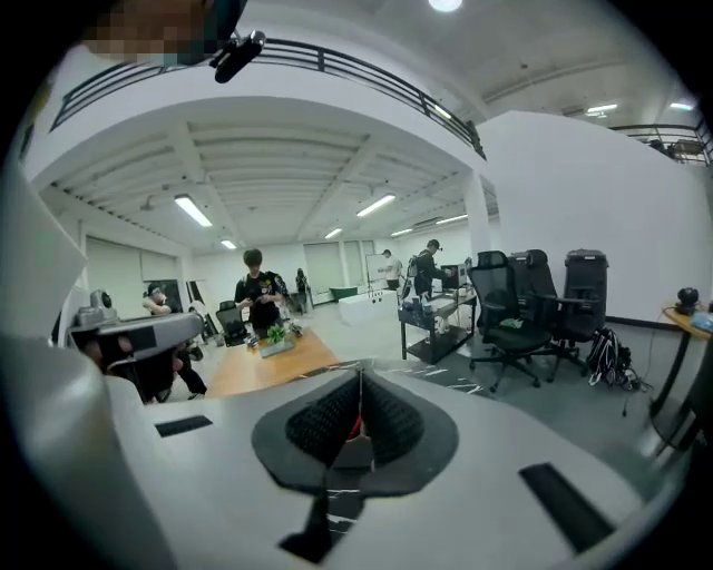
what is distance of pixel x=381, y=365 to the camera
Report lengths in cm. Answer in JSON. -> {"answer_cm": 66.7}
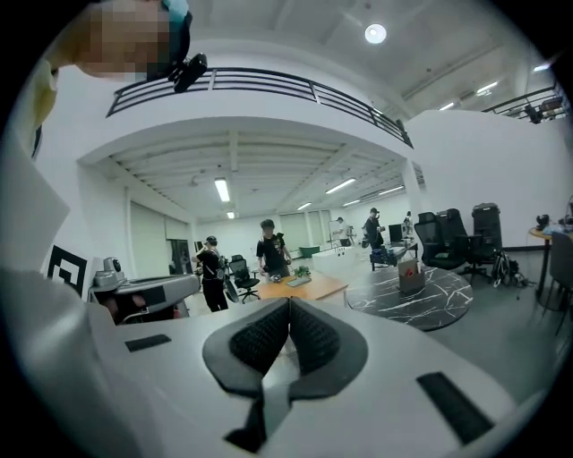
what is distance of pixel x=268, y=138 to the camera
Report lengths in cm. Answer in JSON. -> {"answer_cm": 181.0}
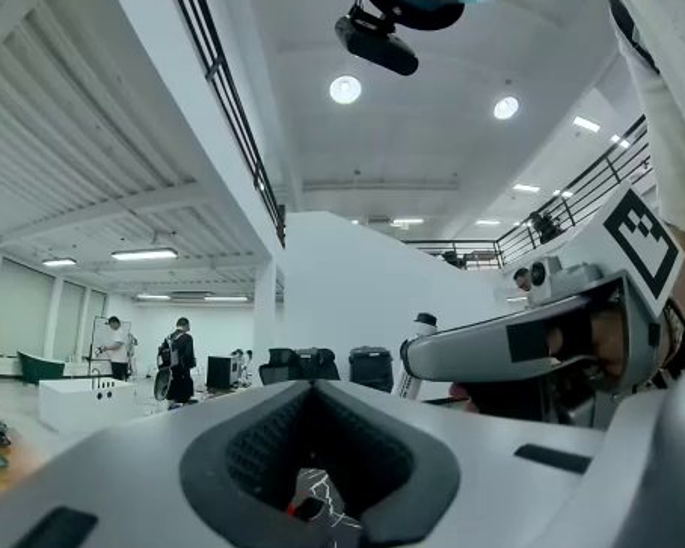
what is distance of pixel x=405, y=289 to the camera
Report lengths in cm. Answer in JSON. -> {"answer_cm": 405.6}
